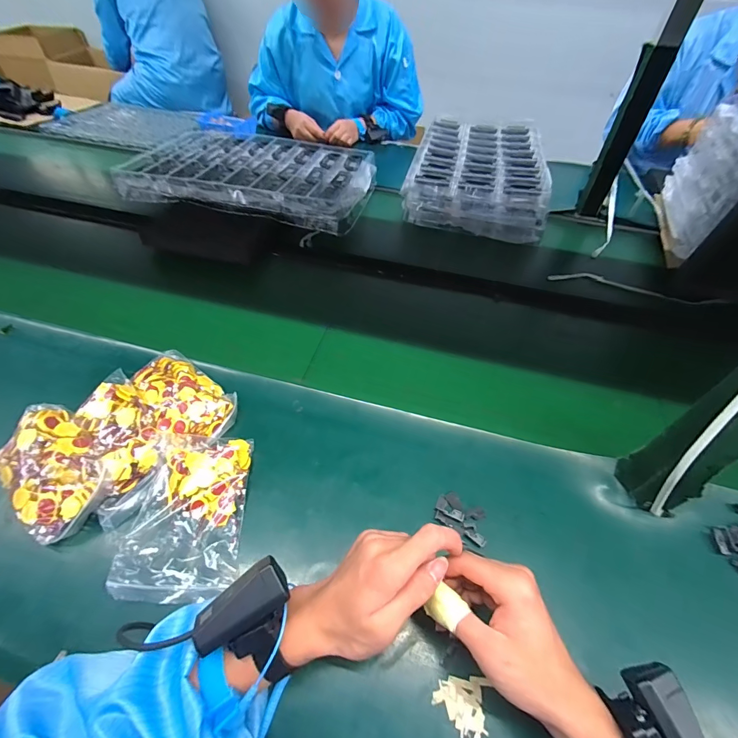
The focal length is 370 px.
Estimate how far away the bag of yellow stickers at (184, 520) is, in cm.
39.6
